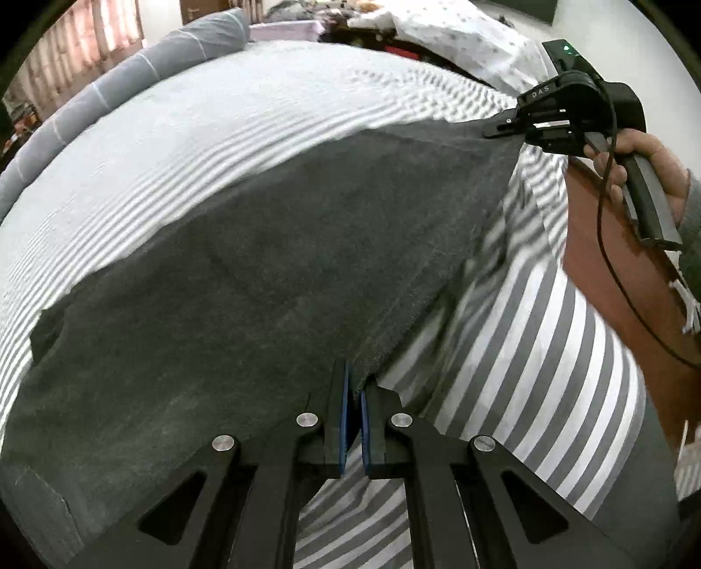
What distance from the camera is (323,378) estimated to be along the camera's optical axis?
0.133 meters

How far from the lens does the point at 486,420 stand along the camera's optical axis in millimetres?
124

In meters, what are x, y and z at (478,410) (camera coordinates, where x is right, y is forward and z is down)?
(0.071, 0.129, 0.064)

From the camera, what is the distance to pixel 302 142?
26.1cm

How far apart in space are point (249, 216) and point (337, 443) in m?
0.162

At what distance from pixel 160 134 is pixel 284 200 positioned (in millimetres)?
327

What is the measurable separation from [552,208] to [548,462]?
28.3 cm

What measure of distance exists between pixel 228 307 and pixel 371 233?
3.88 inches

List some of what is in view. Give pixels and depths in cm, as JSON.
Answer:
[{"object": "striped bedsheet", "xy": [548, 350], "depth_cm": 12.1}, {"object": "dark pants", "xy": [263, 272], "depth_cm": 15.6}]

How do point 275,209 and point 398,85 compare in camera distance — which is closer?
point 275,209

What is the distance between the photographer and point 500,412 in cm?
12.2

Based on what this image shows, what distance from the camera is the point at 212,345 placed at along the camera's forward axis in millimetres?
137

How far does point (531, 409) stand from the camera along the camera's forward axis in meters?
0.112

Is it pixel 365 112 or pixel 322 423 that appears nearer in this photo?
pixel 322 423

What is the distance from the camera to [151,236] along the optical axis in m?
0.187

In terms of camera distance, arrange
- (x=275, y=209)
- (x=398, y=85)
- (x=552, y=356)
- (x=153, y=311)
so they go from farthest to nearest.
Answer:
(x=398, y=85) → (x=275, y=209) → (x=153, y=311) → (x=552, y=356)

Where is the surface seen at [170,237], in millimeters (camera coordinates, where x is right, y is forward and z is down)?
(-142, 173, -46)

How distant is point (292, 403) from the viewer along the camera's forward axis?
0.127m
